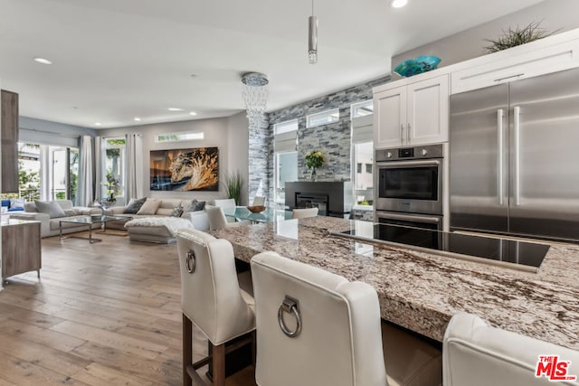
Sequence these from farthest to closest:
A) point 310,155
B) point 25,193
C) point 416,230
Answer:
point 25,193
point 310,155
point 416,230

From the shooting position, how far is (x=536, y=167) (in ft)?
6.76

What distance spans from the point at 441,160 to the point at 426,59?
996 mm

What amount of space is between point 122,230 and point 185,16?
587 cm

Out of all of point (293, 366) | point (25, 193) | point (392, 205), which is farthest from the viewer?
point (25, 193)

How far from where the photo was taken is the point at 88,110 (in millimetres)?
6586

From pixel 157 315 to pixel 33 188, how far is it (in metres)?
8.30

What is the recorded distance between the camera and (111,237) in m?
6.18

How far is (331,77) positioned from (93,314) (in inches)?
168

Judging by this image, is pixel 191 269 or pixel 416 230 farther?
pixel 416 230

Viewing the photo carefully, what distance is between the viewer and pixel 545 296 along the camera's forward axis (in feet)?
2.43

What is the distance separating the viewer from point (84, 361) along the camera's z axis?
1928 millimetres

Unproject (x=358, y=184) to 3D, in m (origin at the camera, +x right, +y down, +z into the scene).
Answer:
(1.24, -0.15, 5.18)

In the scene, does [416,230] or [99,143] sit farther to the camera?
[99,143]

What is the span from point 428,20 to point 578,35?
1098 millimetres

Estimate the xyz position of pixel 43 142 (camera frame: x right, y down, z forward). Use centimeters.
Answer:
(-643, -133, 757)

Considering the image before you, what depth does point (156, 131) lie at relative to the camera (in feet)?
26.6

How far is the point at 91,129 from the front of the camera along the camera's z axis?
8.76 meters

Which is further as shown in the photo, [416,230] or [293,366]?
[416,230]

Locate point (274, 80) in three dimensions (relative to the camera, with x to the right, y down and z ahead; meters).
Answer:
(-0.24, -1.83, 4.71)

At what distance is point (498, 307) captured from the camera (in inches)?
26.3

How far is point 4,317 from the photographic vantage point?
2549 mm

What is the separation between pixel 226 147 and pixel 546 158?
6404mm
